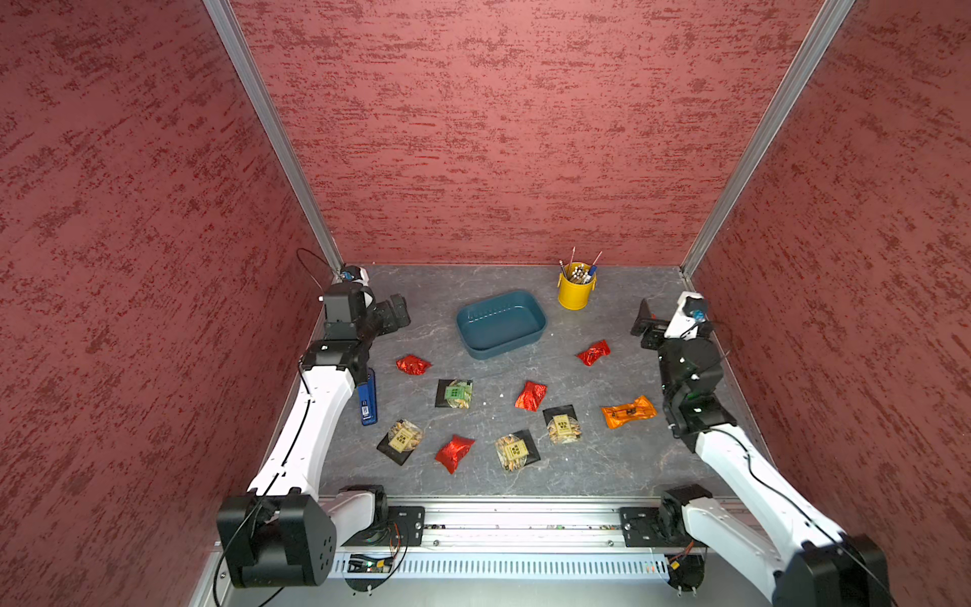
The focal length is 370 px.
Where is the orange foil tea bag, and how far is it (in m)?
(614, 416), 0.883 m
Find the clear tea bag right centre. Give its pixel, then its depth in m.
(563, 426), 0.889 m
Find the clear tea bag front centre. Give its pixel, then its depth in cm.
(512, 452), 85.1 cm
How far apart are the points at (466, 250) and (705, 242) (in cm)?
76.8
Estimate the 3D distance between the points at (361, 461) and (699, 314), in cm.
77.5
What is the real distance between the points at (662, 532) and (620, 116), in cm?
91.9
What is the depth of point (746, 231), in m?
0.992
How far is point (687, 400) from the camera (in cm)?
60.6
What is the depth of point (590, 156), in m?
0.964
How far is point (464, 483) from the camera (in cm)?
81.2
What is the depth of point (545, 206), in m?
1.084
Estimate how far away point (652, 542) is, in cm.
73.6
